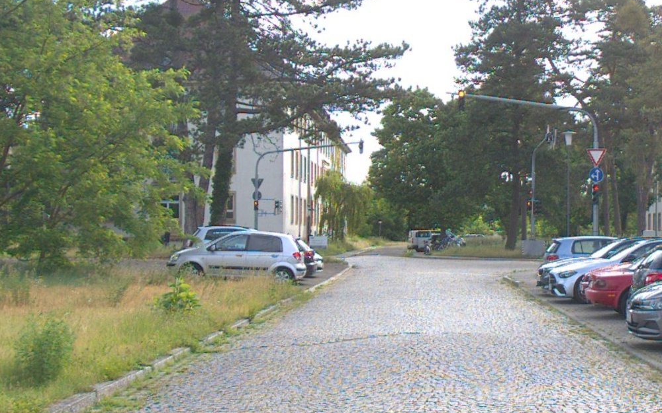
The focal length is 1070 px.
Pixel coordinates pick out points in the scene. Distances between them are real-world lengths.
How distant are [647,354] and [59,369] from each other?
776 cm

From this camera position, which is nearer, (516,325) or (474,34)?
(516,325)

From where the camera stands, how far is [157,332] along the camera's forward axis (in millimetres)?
14793

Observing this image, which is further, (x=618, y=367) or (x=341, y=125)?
(x=341, y=125)

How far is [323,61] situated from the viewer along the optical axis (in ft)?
170

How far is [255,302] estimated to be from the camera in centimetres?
2128

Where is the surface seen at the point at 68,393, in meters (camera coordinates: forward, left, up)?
(10.03, 2.37, -1.63)

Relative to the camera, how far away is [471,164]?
234ft

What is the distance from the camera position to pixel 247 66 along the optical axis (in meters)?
52.0

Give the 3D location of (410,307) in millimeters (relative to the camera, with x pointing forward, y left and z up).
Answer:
(21796, -1607, -1974)

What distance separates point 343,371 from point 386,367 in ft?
1.62

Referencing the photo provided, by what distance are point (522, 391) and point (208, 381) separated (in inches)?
134

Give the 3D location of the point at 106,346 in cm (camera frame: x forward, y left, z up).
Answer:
(1281, 260, -156)

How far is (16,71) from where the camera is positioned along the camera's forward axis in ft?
89.6

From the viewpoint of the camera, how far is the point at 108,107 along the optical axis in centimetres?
2790

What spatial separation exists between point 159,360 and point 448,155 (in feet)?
199

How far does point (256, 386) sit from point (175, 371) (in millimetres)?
2047

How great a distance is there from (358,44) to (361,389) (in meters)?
42.5

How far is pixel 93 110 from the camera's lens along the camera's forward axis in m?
27.2

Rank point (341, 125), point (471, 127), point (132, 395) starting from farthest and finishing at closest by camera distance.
point (471, 127) > point (341, 125) > point (132, 395)

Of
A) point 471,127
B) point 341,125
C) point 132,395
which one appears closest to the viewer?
point 132,395

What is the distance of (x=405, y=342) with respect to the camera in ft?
48.4

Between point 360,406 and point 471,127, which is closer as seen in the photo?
point 360,406
